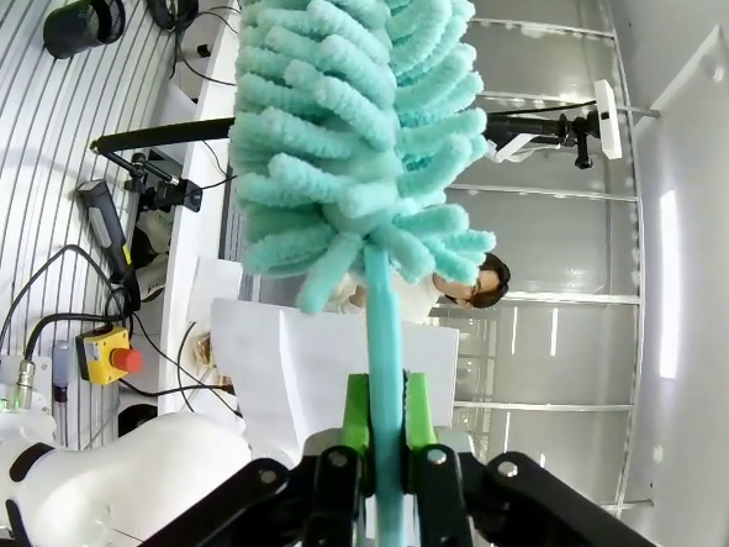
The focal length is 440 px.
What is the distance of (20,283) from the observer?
485mm

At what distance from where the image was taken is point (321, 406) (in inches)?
26.18

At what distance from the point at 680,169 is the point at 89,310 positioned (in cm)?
275.8

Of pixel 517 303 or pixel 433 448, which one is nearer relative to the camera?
pixel 433 448

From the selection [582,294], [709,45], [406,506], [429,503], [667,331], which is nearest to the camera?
[429,503]

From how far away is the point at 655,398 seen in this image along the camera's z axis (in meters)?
2.200

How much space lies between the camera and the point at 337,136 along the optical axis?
116 mm

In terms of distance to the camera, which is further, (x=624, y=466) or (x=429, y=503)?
(x=624, y=466)

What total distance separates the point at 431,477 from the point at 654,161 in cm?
300.4

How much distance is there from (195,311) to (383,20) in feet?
2.433

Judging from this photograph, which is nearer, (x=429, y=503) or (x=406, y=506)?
(x=429, y=503)

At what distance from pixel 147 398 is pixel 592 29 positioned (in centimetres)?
362.9

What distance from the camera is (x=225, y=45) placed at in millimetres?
841

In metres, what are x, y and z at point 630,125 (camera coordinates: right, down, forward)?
(1.855, -1.064, 2.624)

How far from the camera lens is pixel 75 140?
57.8 centimetres

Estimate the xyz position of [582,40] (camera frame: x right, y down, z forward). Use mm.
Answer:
(1616, -1777, 2756)

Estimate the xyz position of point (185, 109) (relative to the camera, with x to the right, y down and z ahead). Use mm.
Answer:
(-404, -371, 905)

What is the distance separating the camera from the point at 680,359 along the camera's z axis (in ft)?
6.534

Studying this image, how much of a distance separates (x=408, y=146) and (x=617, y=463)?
9.908 ft

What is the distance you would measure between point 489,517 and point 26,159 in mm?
673

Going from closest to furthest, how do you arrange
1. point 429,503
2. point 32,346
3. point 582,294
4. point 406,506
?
point 429,503 < point 406,506 < point 32,346 < point 582,294

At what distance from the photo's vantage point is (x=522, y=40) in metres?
2.797

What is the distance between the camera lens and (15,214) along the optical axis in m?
0.471
